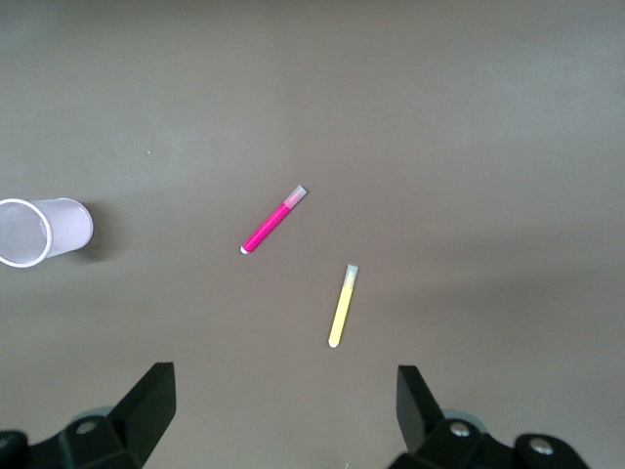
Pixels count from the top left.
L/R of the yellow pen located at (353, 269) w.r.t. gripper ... right
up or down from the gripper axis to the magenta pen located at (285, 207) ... up
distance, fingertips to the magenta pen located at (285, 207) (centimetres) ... 41.4
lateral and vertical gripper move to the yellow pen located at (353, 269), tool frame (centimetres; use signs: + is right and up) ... 7.3, -3.9
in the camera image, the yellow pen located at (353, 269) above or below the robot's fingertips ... above
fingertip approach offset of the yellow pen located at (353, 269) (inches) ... 16.2
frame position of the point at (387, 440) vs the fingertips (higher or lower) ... lower
